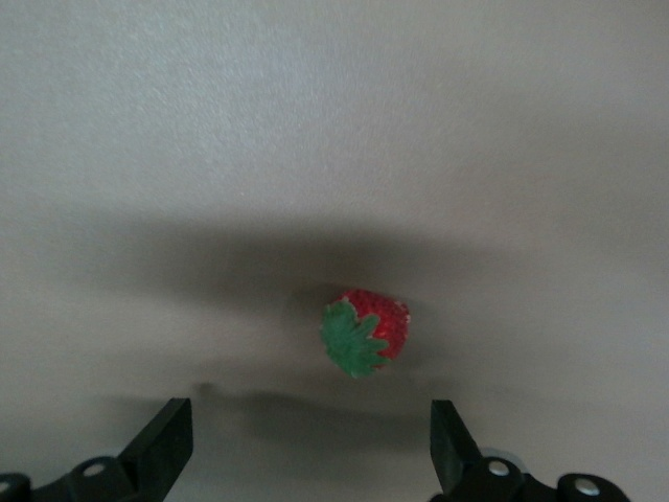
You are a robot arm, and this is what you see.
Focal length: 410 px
**Question:** need to line up on the strawberry @ (x=366, y=331), how much each way
**Answer:** Move 21 millimeters right and 36 millimeters up.

**Question:** Give the depth of the strawberry @ (x=366, y=331) relative to the camera.
**Answer:** Depth: 148 millimeters.

